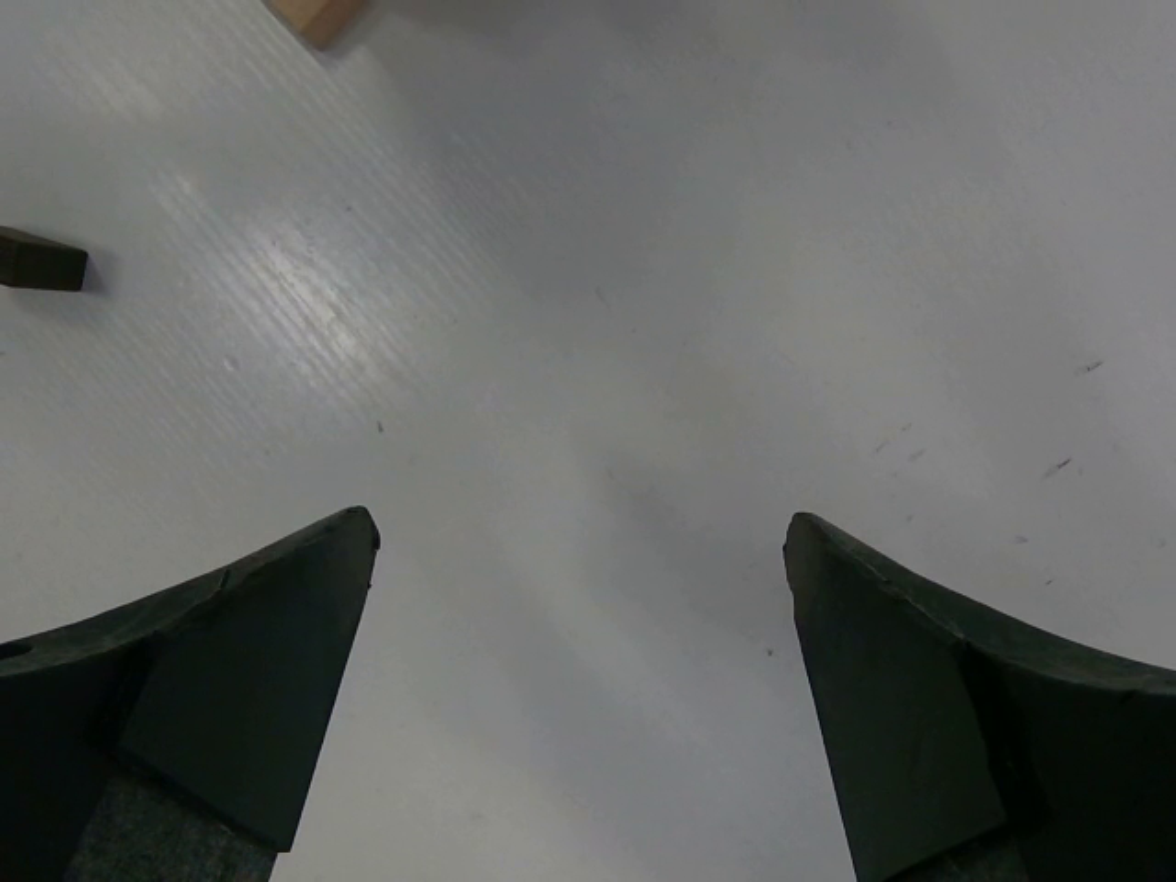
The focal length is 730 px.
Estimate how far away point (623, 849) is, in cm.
27.9
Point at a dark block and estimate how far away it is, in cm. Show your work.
Position in the image: (41, 260)
Edges: (40, 290), (44, 237)
Size in the image = √((44 - 40)² + (290 - 237)²) = 53 px
True size ≈ 1.7 cm
Depth = focal length × true size / size in the image = 730 × 1.7 / 53 = 23.4 cm
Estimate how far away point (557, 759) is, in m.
0.27
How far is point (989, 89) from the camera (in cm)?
23.8
